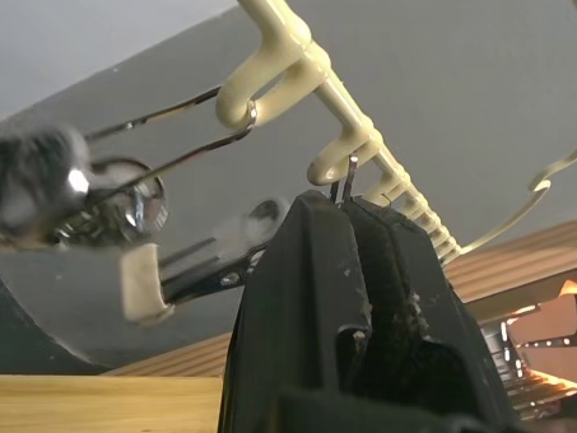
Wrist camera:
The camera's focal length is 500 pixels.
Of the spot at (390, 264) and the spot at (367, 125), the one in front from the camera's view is the spot at (390, 264).
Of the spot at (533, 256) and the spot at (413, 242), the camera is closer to the spot at (413, 242).
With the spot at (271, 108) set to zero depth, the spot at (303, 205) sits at -1.3 in.
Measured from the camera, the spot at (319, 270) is 2.7 in away.
